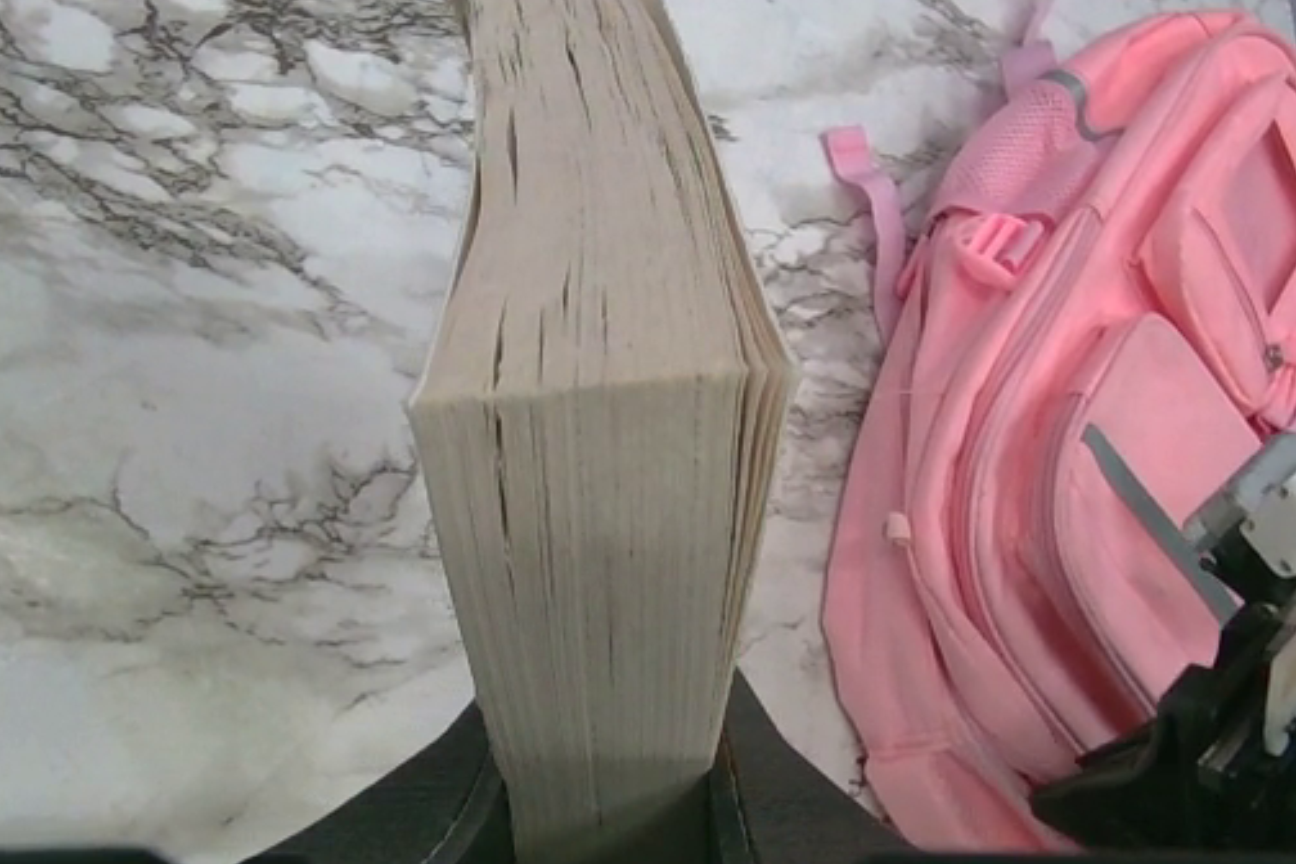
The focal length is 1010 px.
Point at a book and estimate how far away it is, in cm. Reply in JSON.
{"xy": [608, 376], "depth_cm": 7.7}
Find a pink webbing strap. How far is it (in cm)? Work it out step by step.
Location: (855, 163)
Edges: (848, 128), (899, 301)
Span in the image = √((899 − 848)² + (301 − 128)²) = 180 px
True span ≈ 8.9 cm
Depth = focal length × true span / span in the image = 1010 × 8.9 / 180 = 49.9 cm
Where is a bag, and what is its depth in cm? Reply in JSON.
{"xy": [1153, 281], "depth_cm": 44.9}
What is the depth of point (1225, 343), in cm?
45.8
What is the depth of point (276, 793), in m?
0.316
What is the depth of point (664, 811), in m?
0.107
